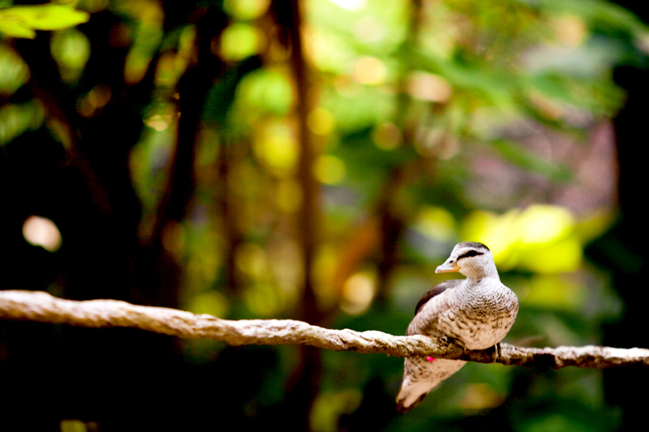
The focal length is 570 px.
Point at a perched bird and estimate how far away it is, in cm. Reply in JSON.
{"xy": [457, 319], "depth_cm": 67.7}
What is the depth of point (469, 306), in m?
0.67
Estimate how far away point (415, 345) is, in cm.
64.2
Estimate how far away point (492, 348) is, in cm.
69.6
